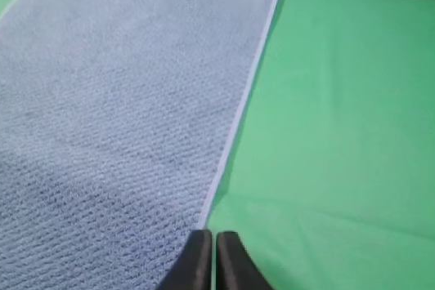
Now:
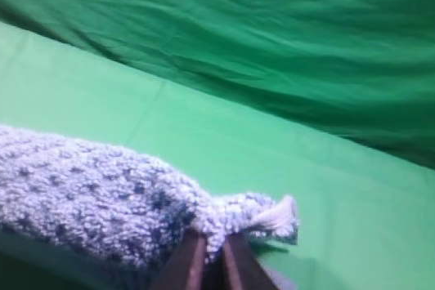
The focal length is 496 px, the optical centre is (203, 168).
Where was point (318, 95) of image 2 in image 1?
out of view
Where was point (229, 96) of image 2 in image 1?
out of view
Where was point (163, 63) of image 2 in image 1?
out of view
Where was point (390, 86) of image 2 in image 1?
out of view
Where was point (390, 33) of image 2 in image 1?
out of view
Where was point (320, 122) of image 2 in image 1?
out of view
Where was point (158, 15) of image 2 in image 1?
out of view
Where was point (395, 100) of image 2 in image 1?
out of view
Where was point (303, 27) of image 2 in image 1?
out of view
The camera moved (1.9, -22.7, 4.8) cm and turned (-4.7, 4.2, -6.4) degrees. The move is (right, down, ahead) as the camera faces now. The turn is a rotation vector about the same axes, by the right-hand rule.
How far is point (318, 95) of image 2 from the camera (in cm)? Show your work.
Same point in image 1: out of view, so can't triangulate
Estimated depth ≈ 48.3 cm
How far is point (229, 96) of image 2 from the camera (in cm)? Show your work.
Same point in image 1: out of view, so can't triangulate
Estimated depth ≈ 52.7 cm
